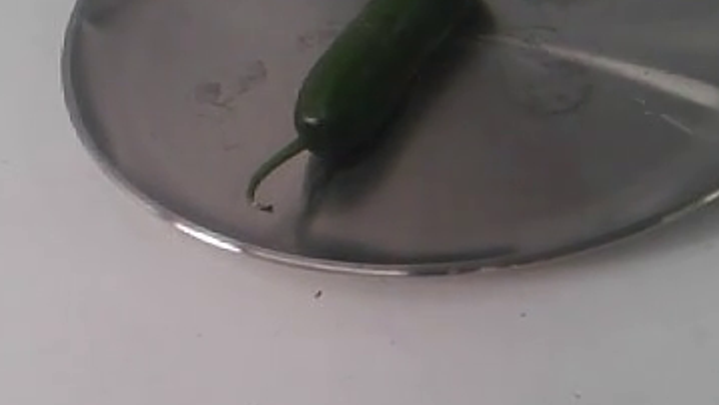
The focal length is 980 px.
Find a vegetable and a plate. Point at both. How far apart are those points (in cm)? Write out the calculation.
Vegetable: at (355, 89), depth: about 31.6 cm
Plate: at (625, 73), depth: about 32.9 cm
Offset in the image plane: about 9.1 cm
Depth offset = 32.9 - 31.6 = 1.3 cm
Straight-line distance = sqrt(offset in the image plane^2 + depth offset^2) = sqrt(9.1^2 + 1.3^2) = 9.2 cm
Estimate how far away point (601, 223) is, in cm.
28.4
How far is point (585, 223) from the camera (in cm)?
28.6
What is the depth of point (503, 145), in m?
0.318
